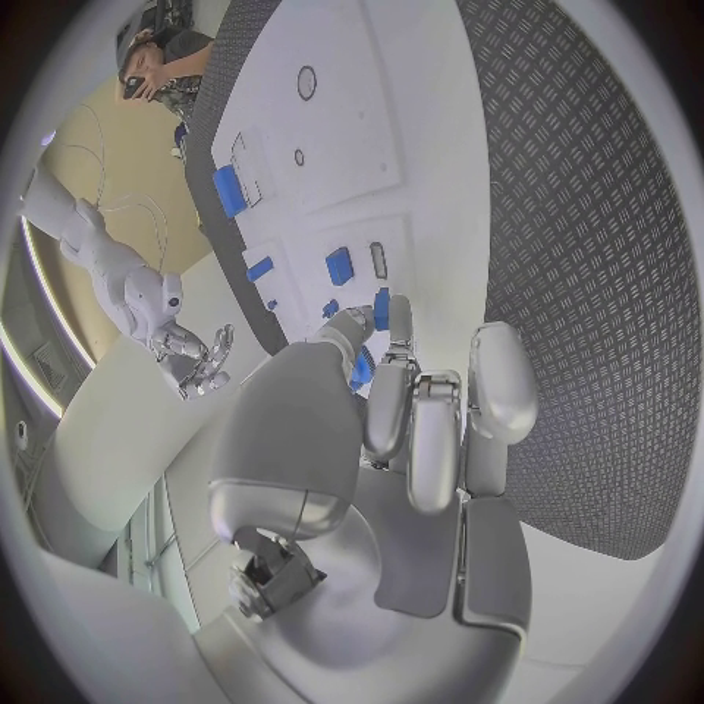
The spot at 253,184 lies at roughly 171mm from the camera.
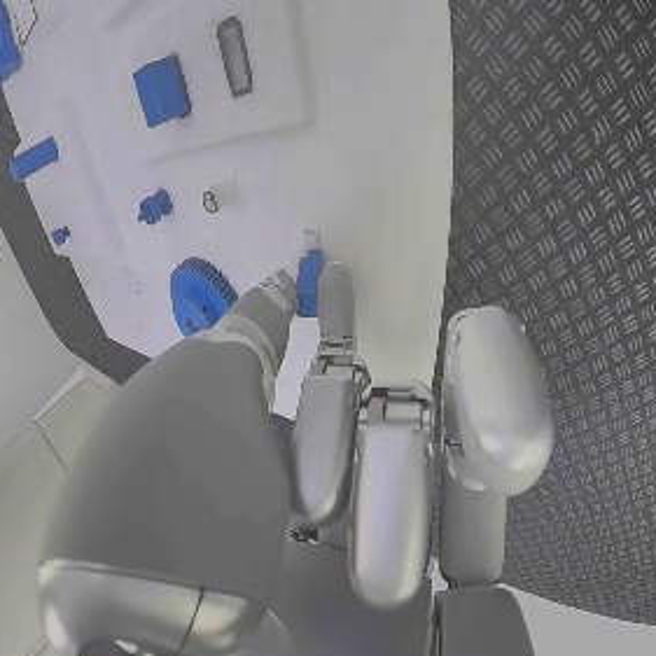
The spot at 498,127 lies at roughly 95mm from the camera.
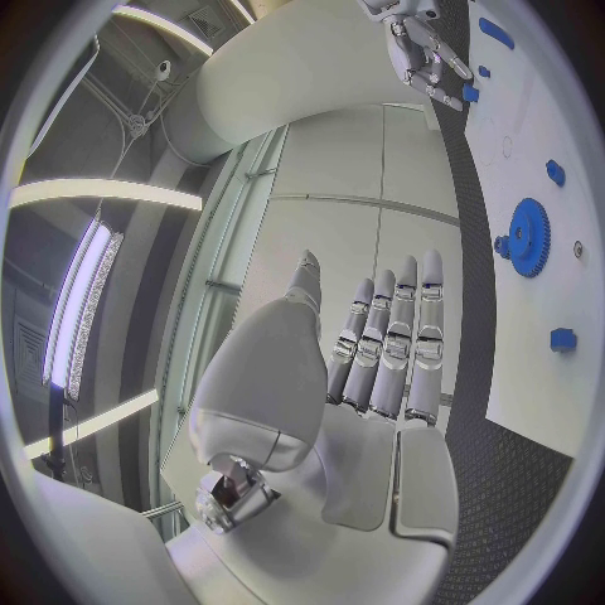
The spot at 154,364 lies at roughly 1170mm from the camera.
